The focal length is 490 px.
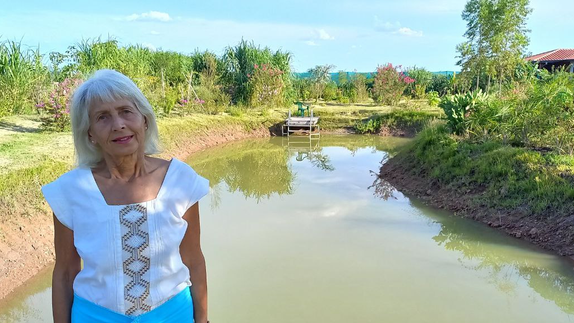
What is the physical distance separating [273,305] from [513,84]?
29.6 ft

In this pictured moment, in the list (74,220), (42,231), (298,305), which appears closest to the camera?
(74,220)

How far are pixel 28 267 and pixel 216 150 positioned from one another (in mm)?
8829

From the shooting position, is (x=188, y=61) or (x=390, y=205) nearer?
(x=390, y=205)

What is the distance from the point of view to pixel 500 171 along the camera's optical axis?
7.15 meters

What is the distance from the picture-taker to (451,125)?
965 cm

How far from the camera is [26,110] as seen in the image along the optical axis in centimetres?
1237

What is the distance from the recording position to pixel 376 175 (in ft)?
33.0

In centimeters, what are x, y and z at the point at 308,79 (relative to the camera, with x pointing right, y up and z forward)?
(105, 390, 2338)

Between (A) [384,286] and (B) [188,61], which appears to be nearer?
(A) [384,286]

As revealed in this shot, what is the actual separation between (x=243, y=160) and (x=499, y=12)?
1403 cm

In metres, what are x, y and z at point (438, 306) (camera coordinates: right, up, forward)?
(1.34, -1.28, 4.28)

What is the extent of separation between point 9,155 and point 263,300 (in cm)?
526

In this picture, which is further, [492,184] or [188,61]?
[188,61]

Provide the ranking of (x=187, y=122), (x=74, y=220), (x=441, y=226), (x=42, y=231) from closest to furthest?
(x=74, y=220) → (x=42, y=231) → (x=441, y=226) → (x=187, y=122)

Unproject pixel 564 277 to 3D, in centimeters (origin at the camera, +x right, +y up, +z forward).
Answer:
(280, -117, 488)

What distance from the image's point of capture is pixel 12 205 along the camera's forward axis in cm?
514

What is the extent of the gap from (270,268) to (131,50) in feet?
44.3

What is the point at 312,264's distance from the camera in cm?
522

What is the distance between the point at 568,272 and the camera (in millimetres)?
4968

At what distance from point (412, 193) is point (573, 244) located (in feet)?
10.5

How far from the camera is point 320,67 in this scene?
2357 centimetres

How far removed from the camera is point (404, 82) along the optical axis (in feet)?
62.1
